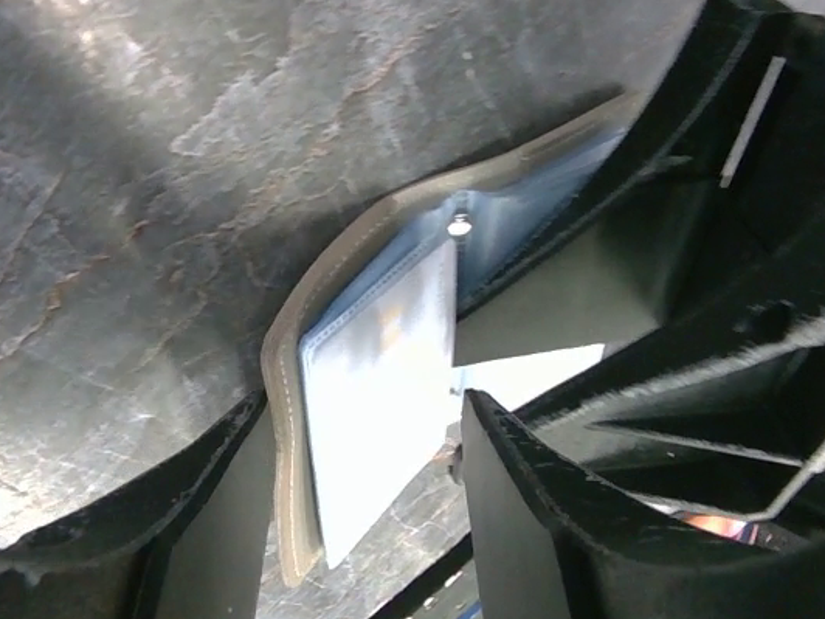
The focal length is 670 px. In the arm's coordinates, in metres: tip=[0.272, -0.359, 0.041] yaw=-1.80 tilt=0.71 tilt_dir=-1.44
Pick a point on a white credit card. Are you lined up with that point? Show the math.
White credit card: pixel (379, 359)
Where the gripper would land if it went straight down: (312, 352)
Offset right in the picture ≈ 0.020 m
Offset up in the picture ≈ -0.013 m
Picture right, in the arm's axes = (cos(yaw), sin(yaw)) = (cos(-1.80), sin(-1.80)) = (-0.227, -0.974)
Picture up, in the arm's axes = (-sin(yaw), cos(yaw)) = (0.974, -0.227)
Move = offset right × picture right + offset up × picture up = 0.020 × (-0.227, -0.974) + (-0.013) × (0.974, -0.227) = (-0.017, -0.017) m
Goal = tip + move = (0.272, -0.359) + (-0.017, -0.017) = (0.255, -0.376) m
Distance to move = √((-0.017)² + (-0.017)²) = 0.024 m
Lined up (within 0.02 m)? 0.024 ≥ 0.02, so no
